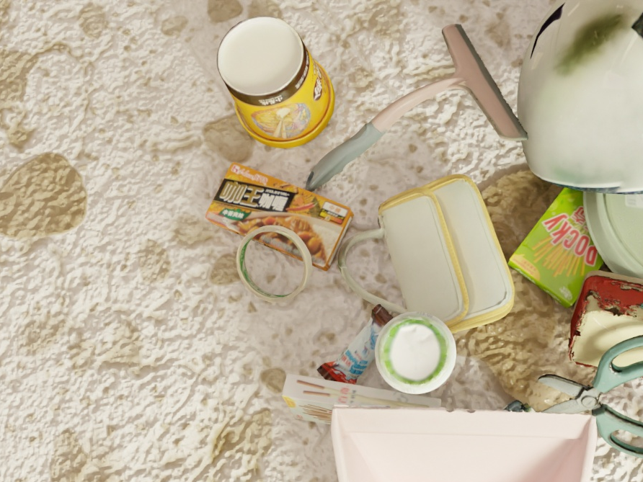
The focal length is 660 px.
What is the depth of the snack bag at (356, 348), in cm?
71.2
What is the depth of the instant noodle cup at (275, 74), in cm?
74.3
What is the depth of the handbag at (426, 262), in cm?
72.2
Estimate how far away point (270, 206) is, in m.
0.744
